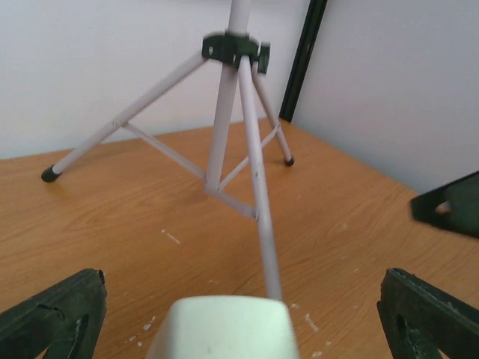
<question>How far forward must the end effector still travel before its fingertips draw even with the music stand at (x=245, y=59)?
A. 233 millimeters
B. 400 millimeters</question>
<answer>A</answer>
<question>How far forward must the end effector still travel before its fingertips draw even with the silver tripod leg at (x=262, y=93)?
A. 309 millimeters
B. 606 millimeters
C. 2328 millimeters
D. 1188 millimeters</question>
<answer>A</answer>
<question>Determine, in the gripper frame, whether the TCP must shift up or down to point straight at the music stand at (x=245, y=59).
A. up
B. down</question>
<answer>A</answer>
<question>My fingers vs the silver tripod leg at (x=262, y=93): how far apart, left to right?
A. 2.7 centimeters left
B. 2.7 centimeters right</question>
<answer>B</answer>
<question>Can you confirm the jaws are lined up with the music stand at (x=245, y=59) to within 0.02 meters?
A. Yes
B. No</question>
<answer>B</answer>
